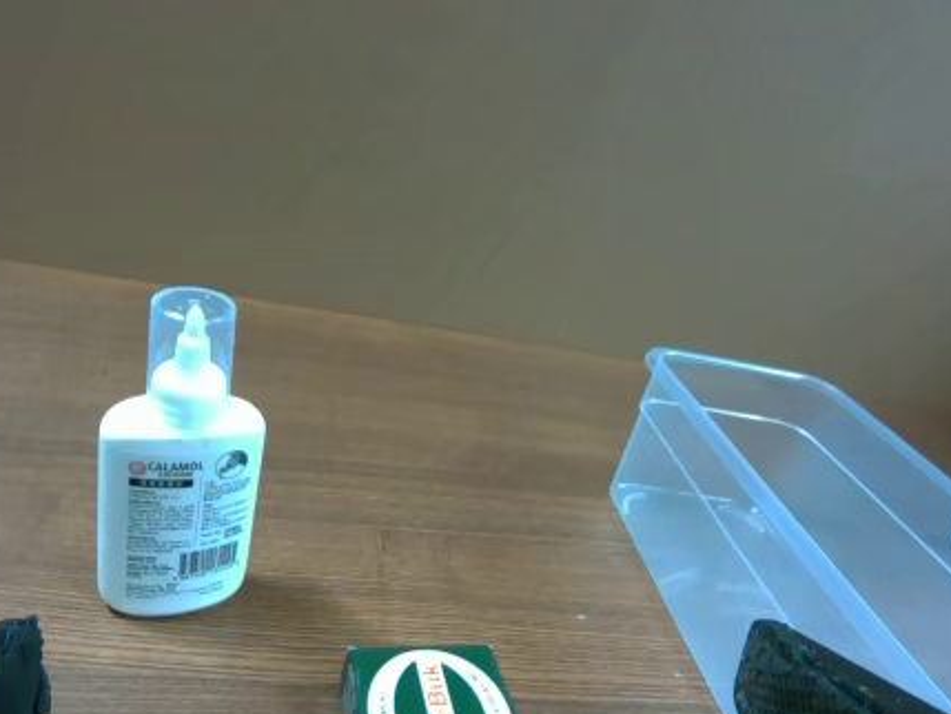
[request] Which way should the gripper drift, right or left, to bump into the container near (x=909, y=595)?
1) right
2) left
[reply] 1
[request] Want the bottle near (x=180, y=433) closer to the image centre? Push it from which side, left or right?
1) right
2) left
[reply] 2
